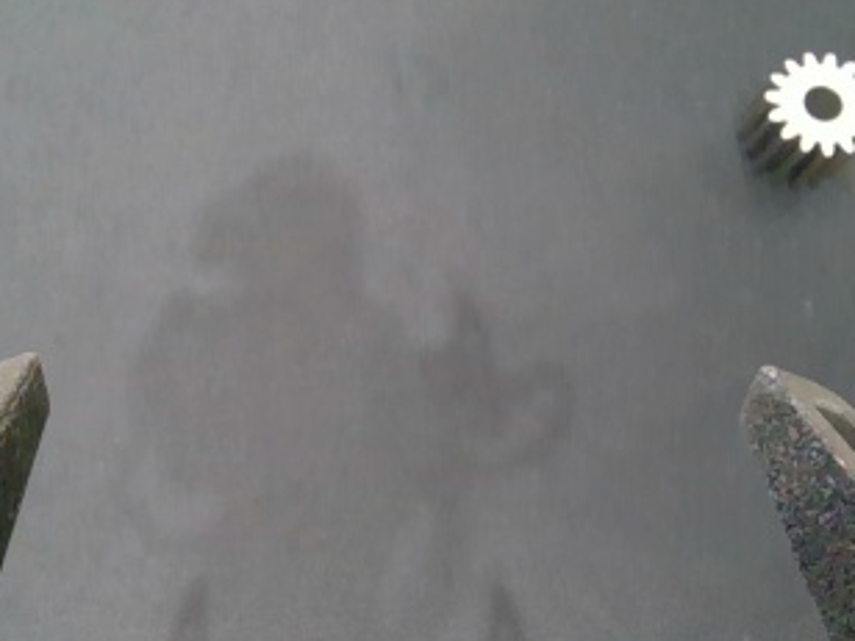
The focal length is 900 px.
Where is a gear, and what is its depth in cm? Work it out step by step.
Position in the image: (811, 120)
Opposite edges: (773, 83), (846, 156)
Size in pixels = √((846 - 773)² + (156 - 83)²) = 103 px
Physical size ≈ 3.8 cm
Distance from the camera = focal length × physical size / size in pixels = 900 × 3.8 / 103 = 33.2 cm
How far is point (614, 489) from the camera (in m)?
0.328
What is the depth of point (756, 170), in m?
0.353
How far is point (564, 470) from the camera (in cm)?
33.0
